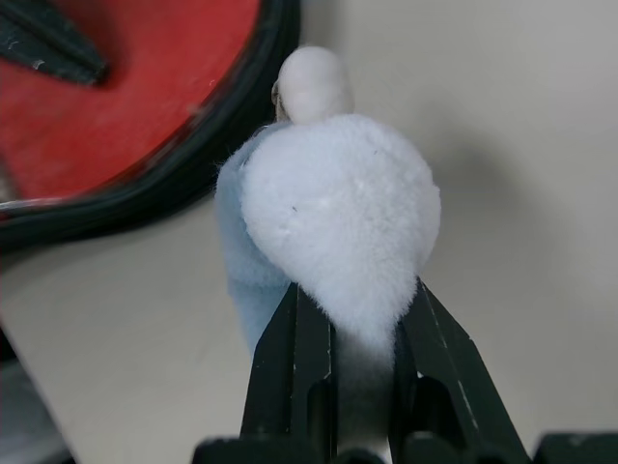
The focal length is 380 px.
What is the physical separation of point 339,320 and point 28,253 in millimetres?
170

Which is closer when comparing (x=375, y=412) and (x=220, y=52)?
(x=375, y=412)

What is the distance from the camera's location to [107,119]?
157 mm

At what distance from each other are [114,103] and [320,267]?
5.31 inches

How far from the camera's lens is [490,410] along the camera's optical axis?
0.189ft

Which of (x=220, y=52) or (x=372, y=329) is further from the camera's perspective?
(x=220, y=52)

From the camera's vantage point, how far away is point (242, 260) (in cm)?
9.0

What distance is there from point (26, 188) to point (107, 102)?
0.049 m

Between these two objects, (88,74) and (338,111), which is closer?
(338,111)

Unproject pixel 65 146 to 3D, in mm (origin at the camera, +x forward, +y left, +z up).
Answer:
(158, 101, 36)

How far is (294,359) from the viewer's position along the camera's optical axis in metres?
0.061

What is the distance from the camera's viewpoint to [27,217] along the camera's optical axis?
151mm

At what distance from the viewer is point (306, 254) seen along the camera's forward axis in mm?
70

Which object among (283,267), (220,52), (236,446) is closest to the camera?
(236,446)

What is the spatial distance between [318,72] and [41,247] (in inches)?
6.32

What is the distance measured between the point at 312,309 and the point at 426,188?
0.032m

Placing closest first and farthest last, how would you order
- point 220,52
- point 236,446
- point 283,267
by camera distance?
1. point 236,446
2. point 283,267
3. point 220,52

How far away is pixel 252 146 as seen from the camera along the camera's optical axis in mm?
81

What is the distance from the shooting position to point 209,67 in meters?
0.152

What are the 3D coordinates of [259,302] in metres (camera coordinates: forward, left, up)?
(0.096, 0.012, -0.018)

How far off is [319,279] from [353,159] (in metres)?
0.024

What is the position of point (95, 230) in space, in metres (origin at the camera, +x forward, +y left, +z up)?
(0.161, 0.090, 0.001)

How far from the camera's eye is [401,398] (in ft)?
0.209
